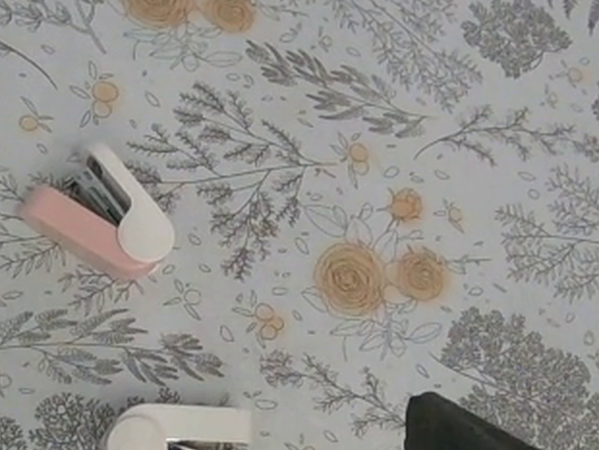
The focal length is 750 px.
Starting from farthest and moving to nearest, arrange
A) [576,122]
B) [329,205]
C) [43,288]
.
[576,122] > [329,205] > [43,288]

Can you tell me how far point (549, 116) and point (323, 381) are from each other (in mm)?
222

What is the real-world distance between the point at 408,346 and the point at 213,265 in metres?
0.110

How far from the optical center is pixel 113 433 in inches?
11.83

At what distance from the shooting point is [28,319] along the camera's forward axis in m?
0.328

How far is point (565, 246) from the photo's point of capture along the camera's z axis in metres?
0.452

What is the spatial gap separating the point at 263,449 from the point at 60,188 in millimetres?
158

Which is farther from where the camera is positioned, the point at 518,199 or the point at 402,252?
the point at 518,199

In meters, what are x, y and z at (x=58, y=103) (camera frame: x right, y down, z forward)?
(-0.119, -0.060, 0.368)

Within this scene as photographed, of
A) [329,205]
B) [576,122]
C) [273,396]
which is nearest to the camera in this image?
[273,396]

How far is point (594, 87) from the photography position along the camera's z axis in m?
0.499

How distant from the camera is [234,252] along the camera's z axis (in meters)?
0.376

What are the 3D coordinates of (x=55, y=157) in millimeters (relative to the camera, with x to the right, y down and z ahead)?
(-119, -33, 358)

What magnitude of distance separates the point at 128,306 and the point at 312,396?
0.100 meters

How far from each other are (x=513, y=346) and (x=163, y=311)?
192 millimetres

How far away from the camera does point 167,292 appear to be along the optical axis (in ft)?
1.169

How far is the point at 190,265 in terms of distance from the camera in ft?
1.199

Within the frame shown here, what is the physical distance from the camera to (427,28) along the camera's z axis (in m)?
0.468

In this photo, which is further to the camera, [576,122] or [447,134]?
[576,122]

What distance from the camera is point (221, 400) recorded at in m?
0.349

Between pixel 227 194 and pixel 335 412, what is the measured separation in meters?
0.122

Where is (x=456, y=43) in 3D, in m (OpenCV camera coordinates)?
(0.090, -0.105, 0.472)

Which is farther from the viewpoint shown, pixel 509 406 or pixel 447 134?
pixel 447 134
